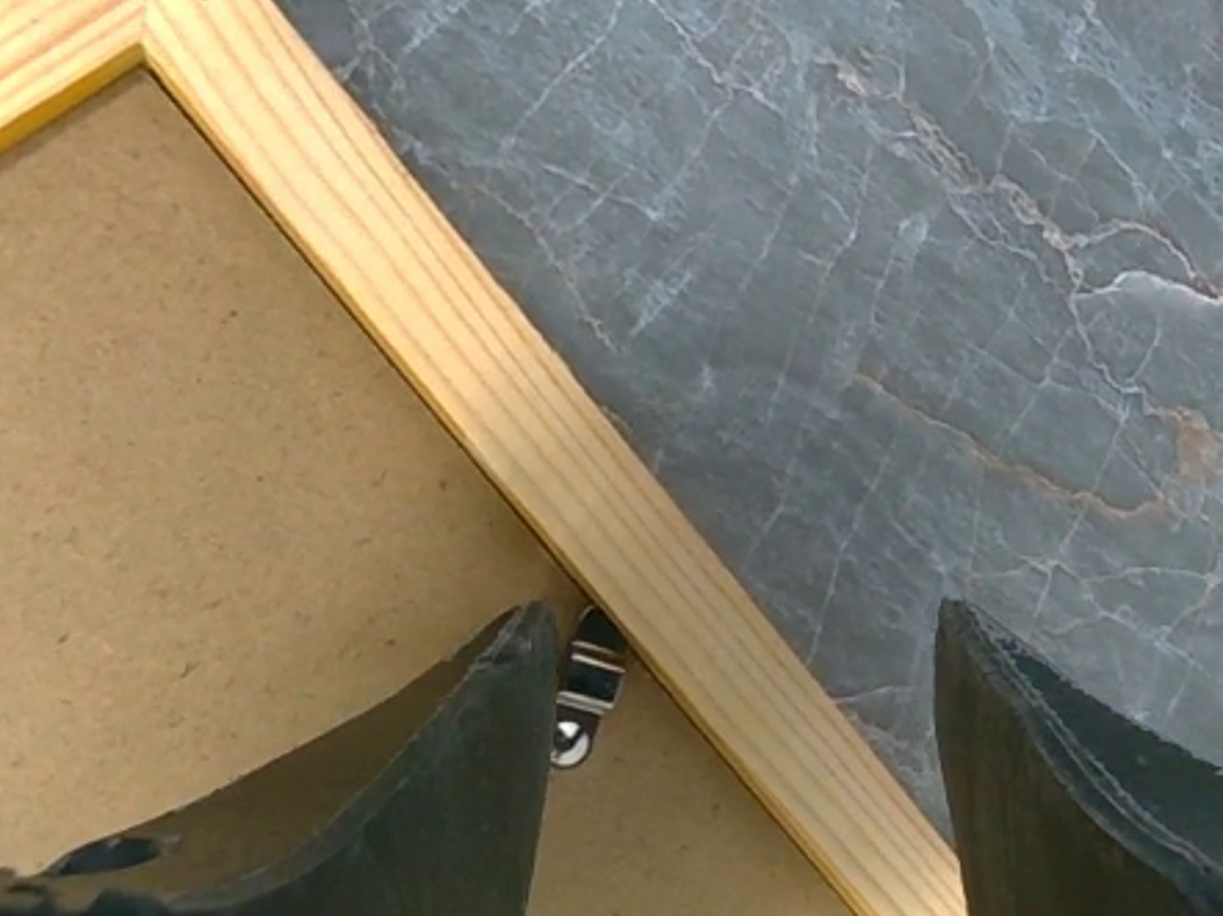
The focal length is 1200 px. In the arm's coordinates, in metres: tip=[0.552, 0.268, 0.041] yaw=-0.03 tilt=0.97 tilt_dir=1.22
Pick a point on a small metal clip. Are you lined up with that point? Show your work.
Small metal clip: at (599, 648)
Where the gripper would land if lowered vertically: (711, 619)
Offset right in the image ≈ -0.013 m
Offset up in the image ≈ -0.004 m
Image right, in the arm's axes = (cos(yaw), sin(yaw)) = (cos(-0.03), sin(-0.03)) = (1.000, -0.030)
Image up, in the arm's axes = (-sin(yaw), cos(yaw)) = (0.030, 1.000)
Move = offset right · image right + offset up · image up = -0.013 · (1.000, -0.030) + (-0.004) · (0.030, 1.000) = (-0.013, -0.004) m
Target = tip + move = (0.552, 0.268) + (-0.013, -0.004) = (0.539, 0.264) m
Distance to move = √((-0.013)² + (-0.004)²) = 0.014 m
Lined up (within 0.02 m)? 0.014 < 0.02, so yes
